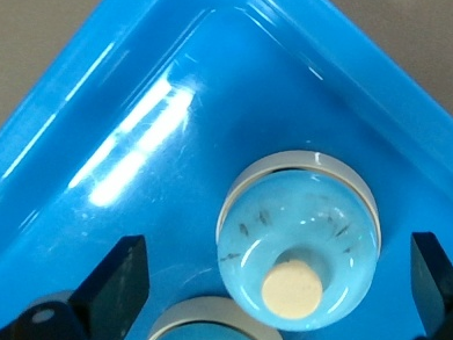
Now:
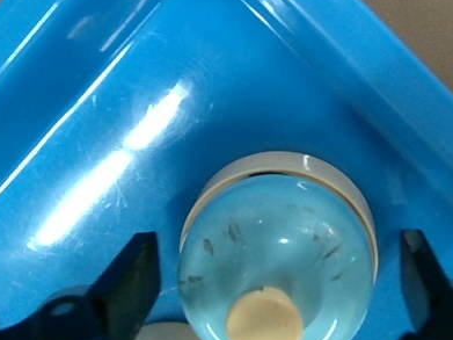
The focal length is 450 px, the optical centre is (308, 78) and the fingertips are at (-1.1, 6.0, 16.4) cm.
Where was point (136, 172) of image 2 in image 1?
[176, 171]
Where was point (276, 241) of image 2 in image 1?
[298, 223]
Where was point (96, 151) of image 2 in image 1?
[143, 155]
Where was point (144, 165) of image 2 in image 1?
[182, 165]
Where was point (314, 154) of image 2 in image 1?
[324, 151]
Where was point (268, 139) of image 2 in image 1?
[286, 140]
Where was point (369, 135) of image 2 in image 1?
[369, 133]
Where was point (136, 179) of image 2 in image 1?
[176, 177]
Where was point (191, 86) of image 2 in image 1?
[220, 98]
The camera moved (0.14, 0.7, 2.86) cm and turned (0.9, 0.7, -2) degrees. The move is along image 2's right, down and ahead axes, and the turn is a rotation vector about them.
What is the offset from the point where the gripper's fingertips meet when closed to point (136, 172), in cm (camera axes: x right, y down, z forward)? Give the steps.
Same point in image 1: (176, 171)
Lens distortion: small
Without the rotation = (176, 171) rotated by (-0.9, -0.7, 2) degrees = (166, 174)
Disparity in x = 166 - 136 = 30 px
Pixels from centre = 166 - 308 = -142 px
Depth = (focal length × move right - pixels from centre × move ahead) / disparity = (450 × 0.14 - (-142) × 2.86) / 30 = (63 - (-406.12)) / 30 = 469.12 / 30 = 15.6 cm
Right of the camera = (x - centre x) × depth / focal length = (136 - 308) × 15.6 / 450 = -6.0 cm
Down from the camera = (y - centre y) × depth / focal length = (172 - 78) × 15.6 / 450 = 3.3 cm
Offset = (right, down, depth) - fingertips = (-6.0, 3.3, 15.6) - (-1.1, 6.0, 16.4) = (-4.9, -2.7, -0.8) cm
Between the fingers? no
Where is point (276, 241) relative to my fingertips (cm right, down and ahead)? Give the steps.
Same point in image 1: (298, 223)
Lens distortion: small
Without the rotation = (298, 223) rotated by (-0.9, -0.7, 2) degrees = (287, 230)
Disparity in x = 287 - 276 = 11 px
Pixels from centre = 287 - 308 = -21 px
Depth = (focal length × move right - pixels from centre × move ahead) / disparity = (450 × 0.14 - (-21) × 2.86) / 11 = (63 - (-60.06)) / 11 = 123.06 / 11 = 11.2 cm
Right of the camera = (x - centre x) × depth / focal length = (276 - 308) × 11.2 / 450 = -0.8 cm
Down from the camera = (y - centre y) × depth / focal length = (241 - 78) × 11.2 / 450 = 4.1 cm
Offset = (right, down, depth) - fingertips = (-0.8, 4.1, 11.2) - (-1.1, 6.0, 16.4) = (0.3, -1.9, -5.2) cm
Between the fingers? no
